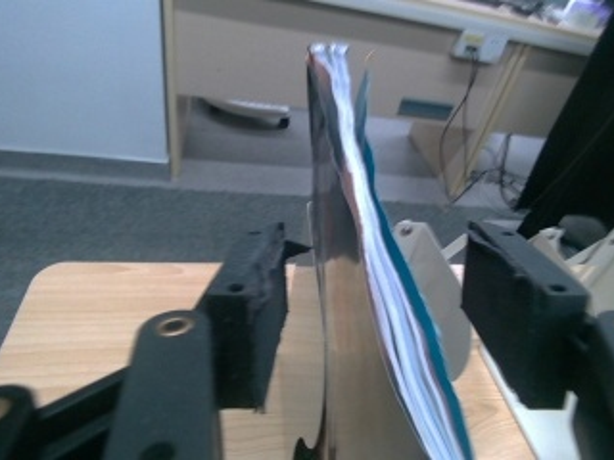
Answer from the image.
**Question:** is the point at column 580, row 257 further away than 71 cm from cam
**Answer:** No

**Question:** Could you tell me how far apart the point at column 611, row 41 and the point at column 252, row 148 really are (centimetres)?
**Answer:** 135 cm

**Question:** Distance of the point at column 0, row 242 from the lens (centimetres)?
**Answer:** 126 cm

